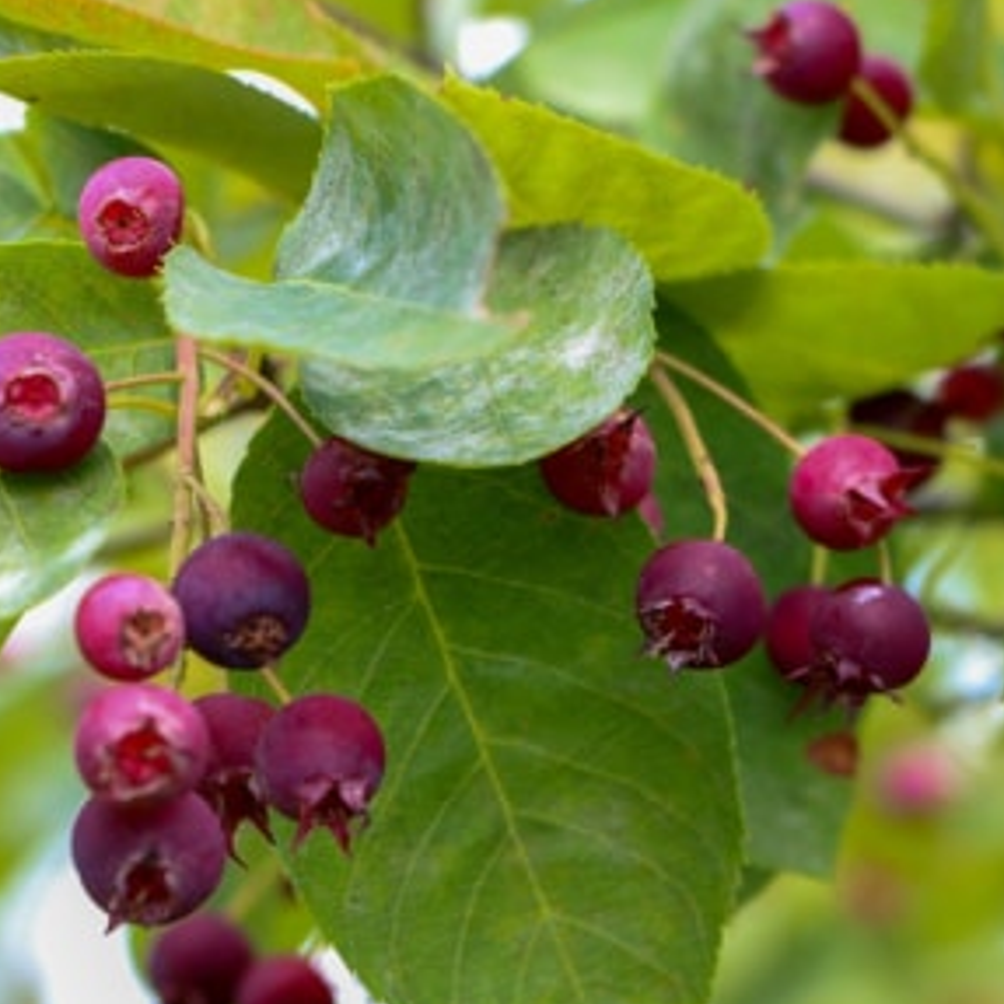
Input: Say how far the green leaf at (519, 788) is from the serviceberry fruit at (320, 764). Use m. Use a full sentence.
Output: The Euclidean distance from the green leaf at (519, 788) to the serviceberry fruit at (320, 764) measures 0.025 meters.
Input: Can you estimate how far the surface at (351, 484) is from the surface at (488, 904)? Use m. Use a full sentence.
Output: The real-world distance between the surface at (488, 904) and the surface at (351, 484) is approximately 0.033 meters.
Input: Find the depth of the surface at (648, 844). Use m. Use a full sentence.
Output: From the lens, the surface at (648, 844) is about 0.278 meters away.
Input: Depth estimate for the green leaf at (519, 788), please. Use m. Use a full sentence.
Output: The green leaf at (519, 788) appears at a camera distance of 0.280 meters.
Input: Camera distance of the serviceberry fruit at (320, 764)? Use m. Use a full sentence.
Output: The distance between the lens and the serviceberry fruit at (320, 764) is 0.259 meters.
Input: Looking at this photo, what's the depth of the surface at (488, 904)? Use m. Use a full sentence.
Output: In camera coordinates, the surface at (488, 904) has a depth of 0.279 meters.
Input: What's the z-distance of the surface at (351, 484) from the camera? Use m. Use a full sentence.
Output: The surface at (351, 484) has a depth from the camera of 0.265 meters.
